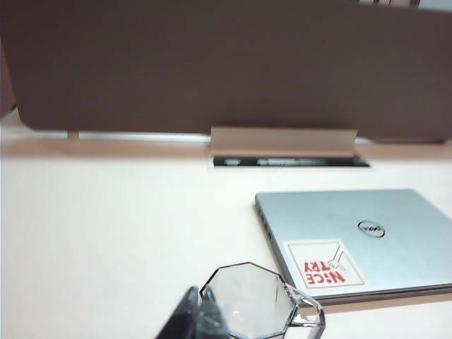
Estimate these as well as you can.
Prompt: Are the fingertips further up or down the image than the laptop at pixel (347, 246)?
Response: down

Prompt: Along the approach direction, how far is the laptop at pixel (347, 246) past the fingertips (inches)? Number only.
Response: 11.3

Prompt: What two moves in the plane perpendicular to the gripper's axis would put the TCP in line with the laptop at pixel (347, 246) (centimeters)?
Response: right: 17.2; down: 23.9

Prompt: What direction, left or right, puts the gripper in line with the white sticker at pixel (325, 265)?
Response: right

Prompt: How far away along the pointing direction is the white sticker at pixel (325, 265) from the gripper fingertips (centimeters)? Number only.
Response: 24.8

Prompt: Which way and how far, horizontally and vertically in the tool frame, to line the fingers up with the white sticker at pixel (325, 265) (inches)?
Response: right: 5.2; down: 9.3

